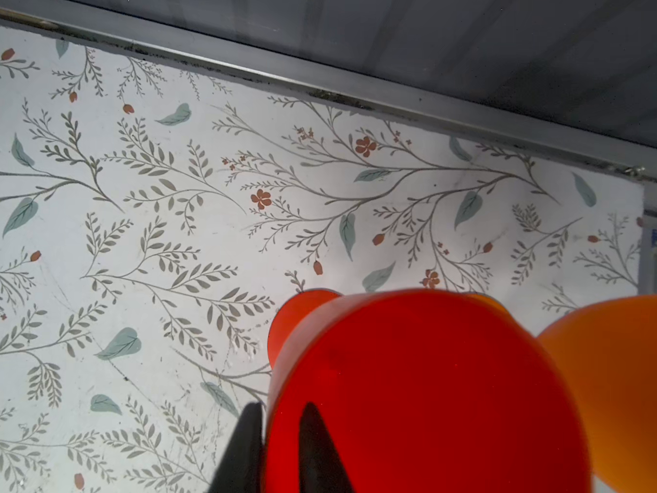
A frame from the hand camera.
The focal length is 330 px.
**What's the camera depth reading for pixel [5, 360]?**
roughly 20.3 cm

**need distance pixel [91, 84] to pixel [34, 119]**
roughly 5.0 cm

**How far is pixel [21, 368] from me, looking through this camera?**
roughly 20.5 cm

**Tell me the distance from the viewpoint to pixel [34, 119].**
roughly 21.9 cm

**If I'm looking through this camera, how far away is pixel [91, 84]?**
roughly 22.9 cm

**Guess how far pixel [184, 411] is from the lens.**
roughly 22.5 cm

